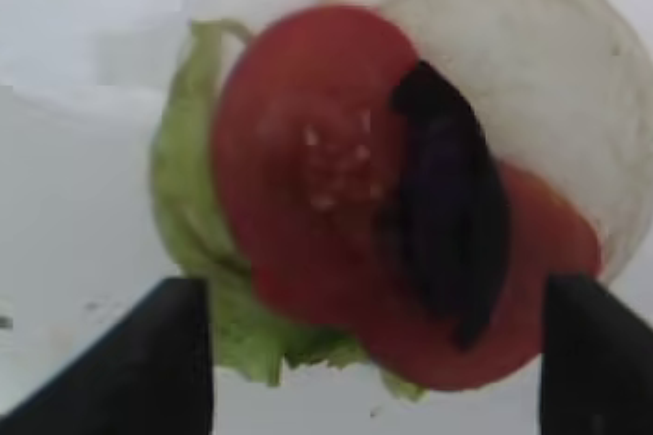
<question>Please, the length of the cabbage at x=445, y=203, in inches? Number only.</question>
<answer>1.8</answer>
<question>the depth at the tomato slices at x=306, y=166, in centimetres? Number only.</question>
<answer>17.7</answer>
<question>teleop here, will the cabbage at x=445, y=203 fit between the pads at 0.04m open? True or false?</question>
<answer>true</answer>
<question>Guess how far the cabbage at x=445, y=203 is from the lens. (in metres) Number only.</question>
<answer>0.170</answer>
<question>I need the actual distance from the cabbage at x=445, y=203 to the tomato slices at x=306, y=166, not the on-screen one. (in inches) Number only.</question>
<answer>1.1</answer>
